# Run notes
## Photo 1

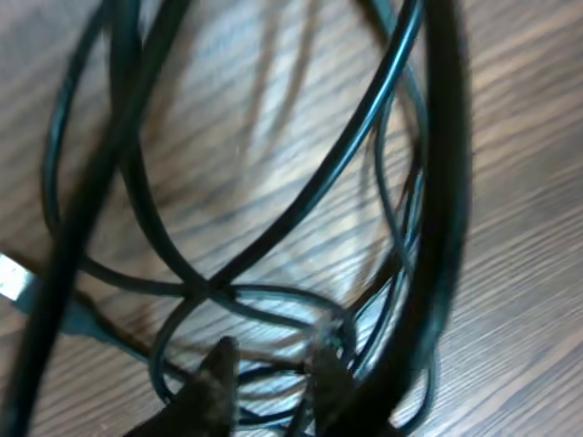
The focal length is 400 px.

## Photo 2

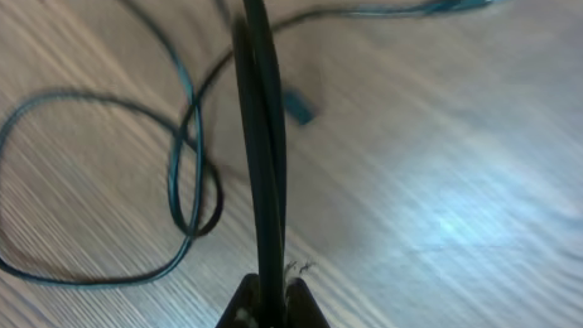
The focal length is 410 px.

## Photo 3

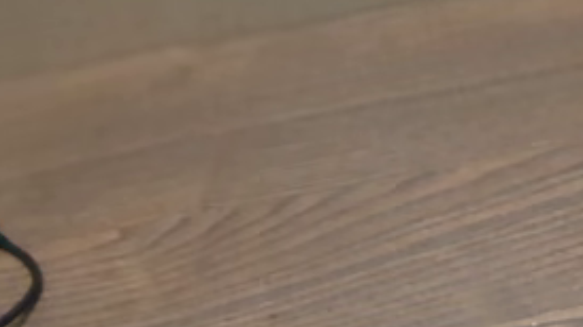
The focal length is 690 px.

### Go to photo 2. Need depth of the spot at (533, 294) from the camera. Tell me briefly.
Close to 24.3 centimeters.

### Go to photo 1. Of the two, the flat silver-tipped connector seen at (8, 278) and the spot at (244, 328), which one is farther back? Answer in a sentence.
It's the spot at (244, 328).

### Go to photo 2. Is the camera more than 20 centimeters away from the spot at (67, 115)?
yes

